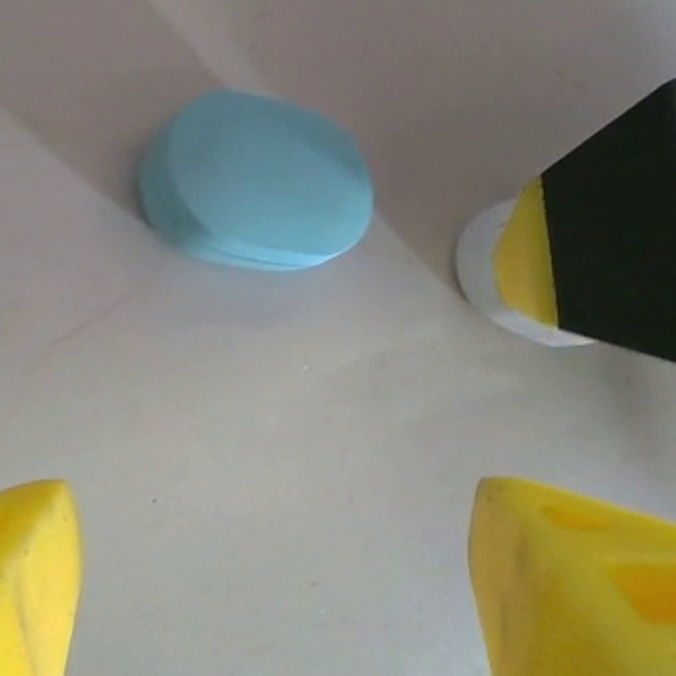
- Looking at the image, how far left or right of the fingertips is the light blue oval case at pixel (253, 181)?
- Left by 0.4 cm.
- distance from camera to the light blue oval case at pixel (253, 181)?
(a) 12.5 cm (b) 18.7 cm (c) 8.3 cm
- b
